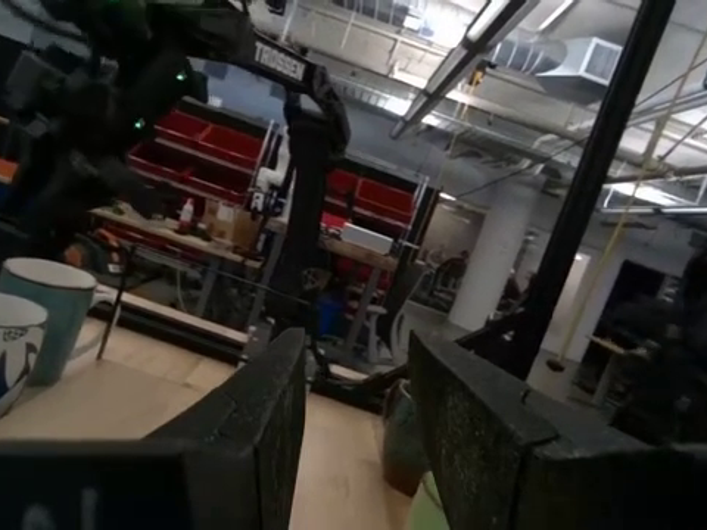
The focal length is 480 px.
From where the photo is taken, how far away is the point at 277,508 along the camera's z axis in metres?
0.076

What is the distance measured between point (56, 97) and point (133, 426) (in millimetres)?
279

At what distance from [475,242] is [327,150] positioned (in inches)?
187.07

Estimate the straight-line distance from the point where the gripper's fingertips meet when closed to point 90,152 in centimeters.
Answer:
36.4

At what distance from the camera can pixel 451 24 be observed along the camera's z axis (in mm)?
3799

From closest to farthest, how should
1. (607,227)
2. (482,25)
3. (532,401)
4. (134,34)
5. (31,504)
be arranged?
(31,504)
(532,401)
(134,34)
(482,25)
(607,227)

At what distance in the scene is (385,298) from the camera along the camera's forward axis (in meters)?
3.298

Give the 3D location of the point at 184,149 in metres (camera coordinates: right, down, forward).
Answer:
(-1.236, -0.845, 3.410)

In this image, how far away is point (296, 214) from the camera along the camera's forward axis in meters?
0.706

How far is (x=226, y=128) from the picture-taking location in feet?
11.362

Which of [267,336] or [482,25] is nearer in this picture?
[267,336]

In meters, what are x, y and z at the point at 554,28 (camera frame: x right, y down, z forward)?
(1.444, -1.707, 3.542)

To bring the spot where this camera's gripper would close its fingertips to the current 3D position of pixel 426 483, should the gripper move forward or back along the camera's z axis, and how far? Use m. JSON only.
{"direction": "forward", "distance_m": 0.288}

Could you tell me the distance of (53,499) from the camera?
0.033 metres

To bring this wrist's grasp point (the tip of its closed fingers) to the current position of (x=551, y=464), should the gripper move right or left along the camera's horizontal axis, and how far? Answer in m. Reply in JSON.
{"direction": "right", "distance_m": 0.021}

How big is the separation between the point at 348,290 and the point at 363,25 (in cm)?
272.9

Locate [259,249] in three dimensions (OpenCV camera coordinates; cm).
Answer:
(-59.8, -9.8, 300.1)

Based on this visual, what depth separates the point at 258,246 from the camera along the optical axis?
301.9cm

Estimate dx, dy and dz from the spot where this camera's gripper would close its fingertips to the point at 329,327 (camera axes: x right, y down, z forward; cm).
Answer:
(-17.5, 41.0, 316.4)

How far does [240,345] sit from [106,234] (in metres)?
2.338

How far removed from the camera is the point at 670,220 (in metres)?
5.145

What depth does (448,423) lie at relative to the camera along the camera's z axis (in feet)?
0.275

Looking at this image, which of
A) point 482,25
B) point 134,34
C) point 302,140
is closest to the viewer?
point 134,34

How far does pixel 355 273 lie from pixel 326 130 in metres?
2.607

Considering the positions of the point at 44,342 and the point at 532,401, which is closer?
the point at 532,401

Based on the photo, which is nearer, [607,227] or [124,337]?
[124,337]

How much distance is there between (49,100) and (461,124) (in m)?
5.008
